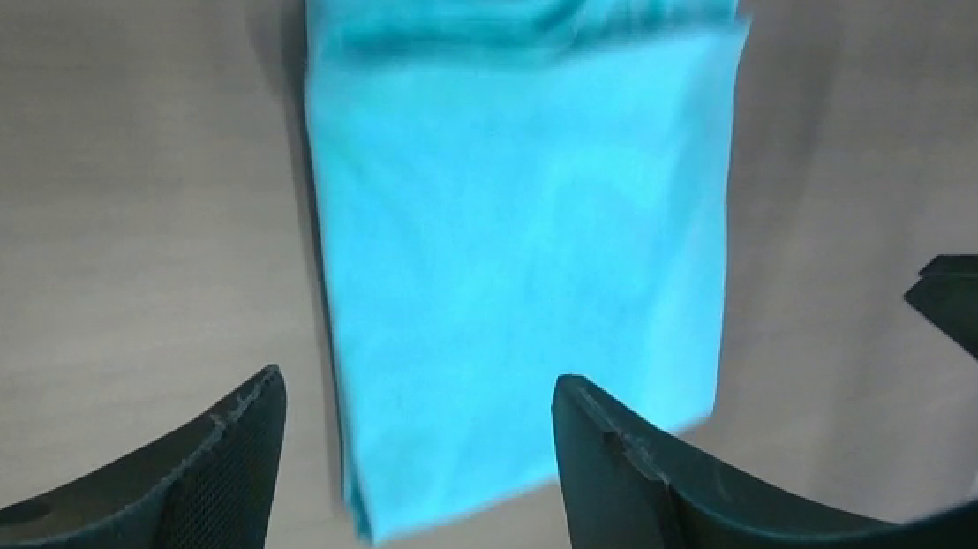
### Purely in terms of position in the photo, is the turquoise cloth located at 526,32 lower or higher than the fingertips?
Higher

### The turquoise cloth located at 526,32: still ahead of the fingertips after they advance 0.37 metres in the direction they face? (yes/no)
No

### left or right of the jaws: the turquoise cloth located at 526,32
right

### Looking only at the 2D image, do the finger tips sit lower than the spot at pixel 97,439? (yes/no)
No

